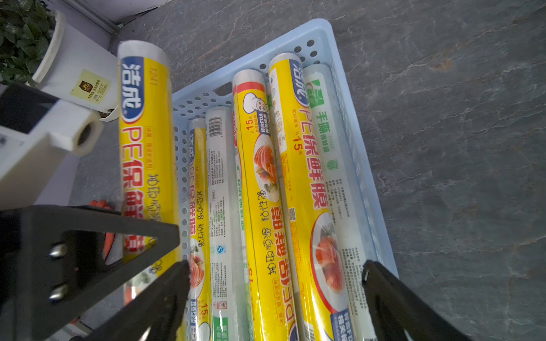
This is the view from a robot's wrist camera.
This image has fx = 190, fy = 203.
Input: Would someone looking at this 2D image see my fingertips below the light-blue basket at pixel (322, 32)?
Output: yes
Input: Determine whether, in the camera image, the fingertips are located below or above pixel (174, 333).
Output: above
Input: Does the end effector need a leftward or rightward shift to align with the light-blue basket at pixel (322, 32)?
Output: right
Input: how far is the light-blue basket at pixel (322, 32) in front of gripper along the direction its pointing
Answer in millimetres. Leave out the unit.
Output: 175
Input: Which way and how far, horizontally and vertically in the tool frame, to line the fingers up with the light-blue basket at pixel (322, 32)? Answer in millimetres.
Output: right: 44, up: 116
